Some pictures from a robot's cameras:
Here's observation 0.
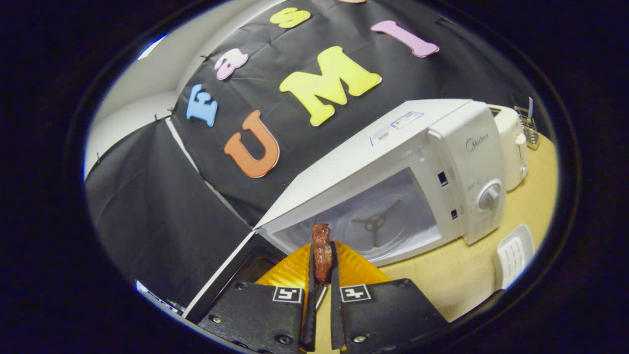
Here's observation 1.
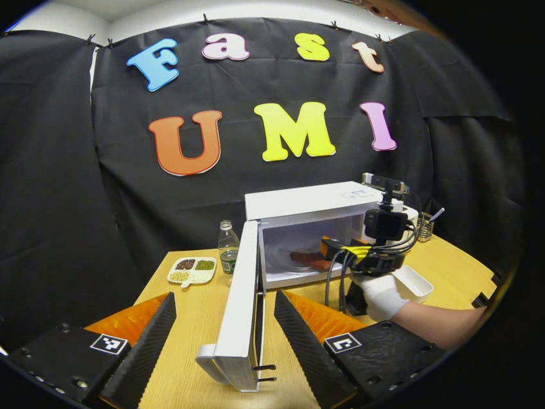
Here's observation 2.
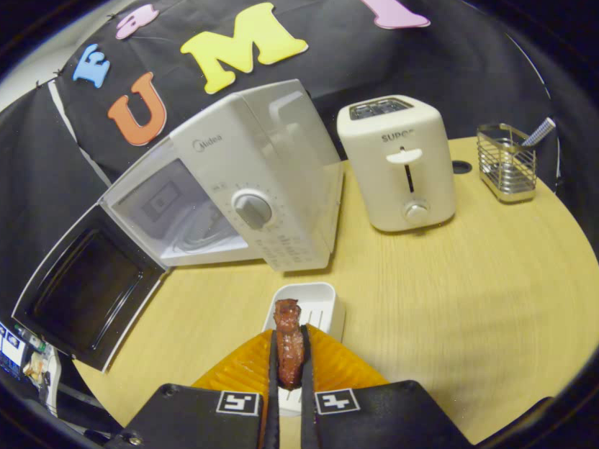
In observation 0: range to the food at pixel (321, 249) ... 11 centimeters
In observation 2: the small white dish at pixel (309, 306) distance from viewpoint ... 24 centimeters
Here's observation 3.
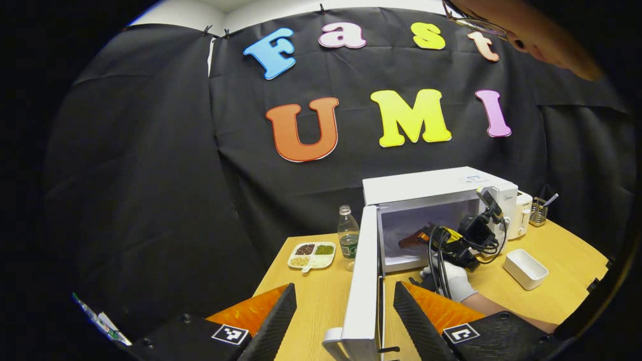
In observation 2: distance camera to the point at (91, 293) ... 31 centimeters
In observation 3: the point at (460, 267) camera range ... 27 centimeters
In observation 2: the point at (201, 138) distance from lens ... 17 centimeters
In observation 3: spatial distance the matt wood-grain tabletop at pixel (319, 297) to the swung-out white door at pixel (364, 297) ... 35 centimeters
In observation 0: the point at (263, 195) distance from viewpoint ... 81 centimeters
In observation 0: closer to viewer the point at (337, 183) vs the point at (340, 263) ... The point at (340, 263)
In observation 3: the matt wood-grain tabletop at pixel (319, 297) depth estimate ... 43 centimeters
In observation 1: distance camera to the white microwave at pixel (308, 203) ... 51 centimeters
